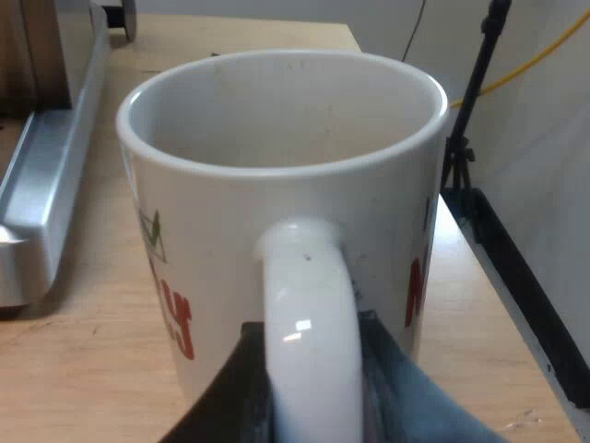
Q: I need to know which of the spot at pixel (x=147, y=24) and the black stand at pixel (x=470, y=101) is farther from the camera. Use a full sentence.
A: Measured from the camera, the farther of the spot at pixel (x=147, y=24) and the black stand at pixel (x=470, y=101) is the black stand at pixel (x=470, y=101).
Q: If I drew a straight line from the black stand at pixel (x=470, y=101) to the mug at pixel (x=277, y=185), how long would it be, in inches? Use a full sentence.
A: The black stand at pixel (x=470, y=101) and the mug at pixel (x=277, y=185) are 43.5in apart.
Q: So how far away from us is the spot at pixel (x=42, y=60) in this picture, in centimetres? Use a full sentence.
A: The range from the camera to the spot at pixel (x=42, y=60) is 34.3cm.
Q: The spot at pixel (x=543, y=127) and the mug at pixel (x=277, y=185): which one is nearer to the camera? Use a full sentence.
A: Of the two, the spot at pixel (x=543, y=127) and the mug at pixel (x=277, y=185), the one nearest the camera is the mug at pixel (x=277, y=185).
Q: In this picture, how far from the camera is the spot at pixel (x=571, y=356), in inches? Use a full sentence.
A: Looking through the camera, the spot at pixel (x=571, y=356) is about 48.6in away.
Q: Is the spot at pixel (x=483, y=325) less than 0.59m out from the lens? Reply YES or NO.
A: YES
